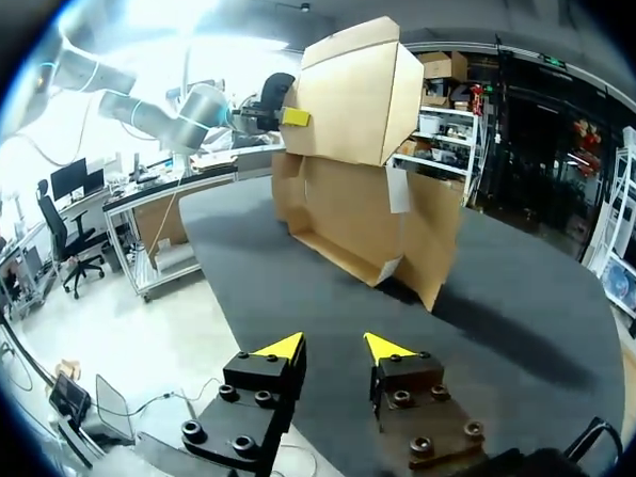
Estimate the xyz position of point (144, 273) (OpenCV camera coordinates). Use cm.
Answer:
(-133.9, 24.7, 133.1)

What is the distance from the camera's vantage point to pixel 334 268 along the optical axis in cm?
30.7

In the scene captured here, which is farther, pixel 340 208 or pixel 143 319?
pixel 143 319

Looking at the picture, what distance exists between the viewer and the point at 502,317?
19.8 centimetres

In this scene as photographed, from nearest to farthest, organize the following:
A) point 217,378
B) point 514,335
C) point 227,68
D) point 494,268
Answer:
1. point 514,335
2. point 494,268
3. point 217,378
4. point 227,68

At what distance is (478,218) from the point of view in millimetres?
521

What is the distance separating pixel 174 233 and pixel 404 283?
1.575m

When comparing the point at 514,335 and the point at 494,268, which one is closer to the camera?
the point at 514,335

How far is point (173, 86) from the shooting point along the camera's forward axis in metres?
1.127

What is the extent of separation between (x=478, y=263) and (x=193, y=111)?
655 mm

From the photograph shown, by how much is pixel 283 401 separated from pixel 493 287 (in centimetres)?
33.1

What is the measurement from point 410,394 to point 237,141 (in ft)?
10.653

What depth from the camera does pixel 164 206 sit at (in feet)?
4.001

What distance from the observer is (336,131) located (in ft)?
0.790

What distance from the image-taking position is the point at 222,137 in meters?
2.694

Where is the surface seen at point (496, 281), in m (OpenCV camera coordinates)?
(0.278, 0.064, 0.264)

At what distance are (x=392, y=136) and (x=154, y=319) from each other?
1550 mm

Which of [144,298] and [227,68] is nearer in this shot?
[144,298]

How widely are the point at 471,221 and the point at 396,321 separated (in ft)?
1.472

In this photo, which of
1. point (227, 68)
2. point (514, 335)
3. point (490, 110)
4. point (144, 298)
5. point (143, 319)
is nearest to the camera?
point (514, 335)

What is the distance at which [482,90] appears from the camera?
1566 mm

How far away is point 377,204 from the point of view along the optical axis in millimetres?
270

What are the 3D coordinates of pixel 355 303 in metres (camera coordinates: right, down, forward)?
(0.043, 0.073, 0.244)
